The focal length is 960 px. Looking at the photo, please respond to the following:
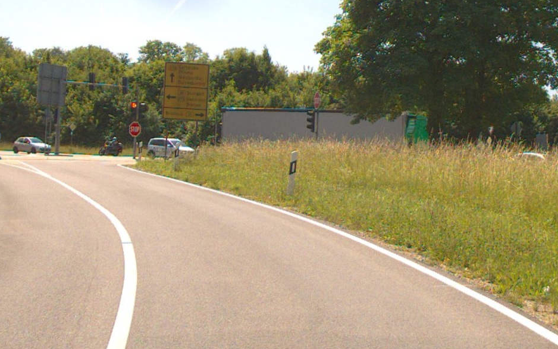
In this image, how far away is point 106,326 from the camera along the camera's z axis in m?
7.48

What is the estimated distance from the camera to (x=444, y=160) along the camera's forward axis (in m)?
23.8

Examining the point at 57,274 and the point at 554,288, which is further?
the point at 57,274

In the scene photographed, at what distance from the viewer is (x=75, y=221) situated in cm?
1529

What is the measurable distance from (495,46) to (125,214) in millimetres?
26309

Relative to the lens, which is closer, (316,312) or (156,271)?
(316,312)

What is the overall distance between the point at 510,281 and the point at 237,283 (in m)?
2.68

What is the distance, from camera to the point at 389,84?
37.0 m

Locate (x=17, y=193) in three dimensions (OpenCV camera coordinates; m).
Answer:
(-5.72, 0.37, 21.60)

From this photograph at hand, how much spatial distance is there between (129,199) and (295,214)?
4368 mm

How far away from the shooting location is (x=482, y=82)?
39.3m

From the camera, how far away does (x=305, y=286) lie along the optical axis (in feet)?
30.3

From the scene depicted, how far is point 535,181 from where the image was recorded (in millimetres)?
17204

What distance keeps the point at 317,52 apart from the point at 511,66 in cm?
864

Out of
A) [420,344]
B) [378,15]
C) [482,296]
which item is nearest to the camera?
[420,344]

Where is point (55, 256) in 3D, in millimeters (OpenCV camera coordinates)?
(-2594, 903, 11489)

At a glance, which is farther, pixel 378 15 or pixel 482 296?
pixel 378 15

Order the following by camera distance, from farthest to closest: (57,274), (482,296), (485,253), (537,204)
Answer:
1. (537,204)
2. (485,253)
3. (57,274)
4. (482,296)

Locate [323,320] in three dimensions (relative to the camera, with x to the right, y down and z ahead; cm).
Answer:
(36, 110, 772)

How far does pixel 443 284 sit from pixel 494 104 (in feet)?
100

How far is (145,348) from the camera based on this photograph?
6903 millimetres

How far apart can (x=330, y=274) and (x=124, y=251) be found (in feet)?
9.94

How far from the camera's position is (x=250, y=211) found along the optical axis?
17.1 meters
